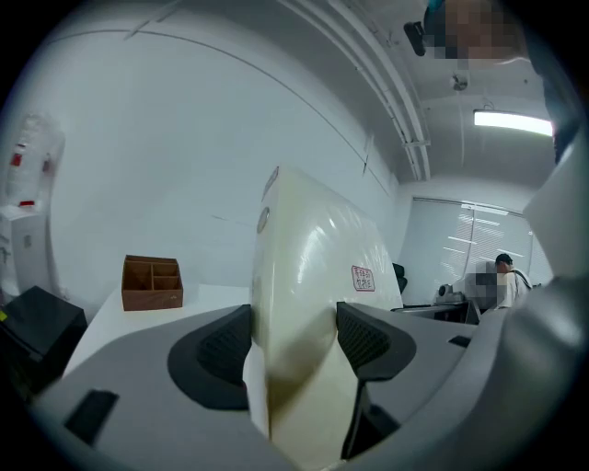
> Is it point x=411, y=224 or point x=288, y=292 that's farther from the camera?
The farther one is point x=411, y=224.
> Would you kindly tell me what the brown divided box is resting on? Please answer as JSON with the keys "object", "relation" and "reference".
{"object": "brown divided box", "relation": "on", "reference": "white table"}
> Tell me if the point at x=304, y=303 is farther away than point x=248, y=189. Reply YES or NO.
NO
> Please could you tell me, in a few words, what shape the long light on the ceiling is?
A long, thin rectangle
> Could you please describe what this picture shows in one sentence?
A fisheye view from a gripper shows its two black-padded jaws around a glossy cream-coloured object, with a white table, a brown compartment box and a white-walled room behind it.
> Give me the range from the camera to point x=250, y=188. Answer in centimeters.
Around 81.1 centimetres.
